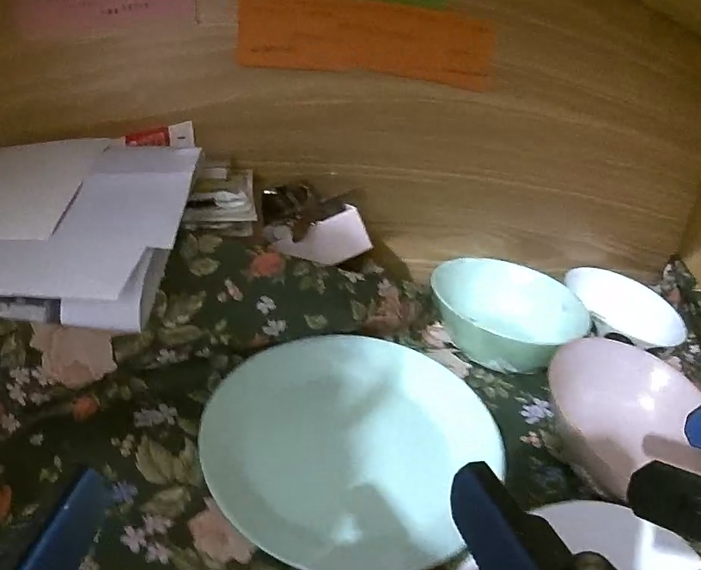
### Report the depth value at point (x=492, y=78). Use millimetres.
Approximately 360 mm.

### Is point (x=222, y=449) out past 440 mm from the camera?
No.

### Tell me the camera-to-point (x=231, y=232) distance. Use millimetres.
Approximately 273 mm.

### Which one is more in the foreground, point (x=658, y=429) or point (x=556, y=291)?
Point (x=658, y=429).

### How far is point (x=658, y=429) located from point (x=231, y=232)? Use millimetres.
Approximately 348 mm.

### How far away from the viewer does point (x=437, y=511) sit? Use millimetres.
Approximately 242 mm.

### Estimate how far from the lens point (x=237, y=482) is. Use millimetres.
Approximately 236 mm.

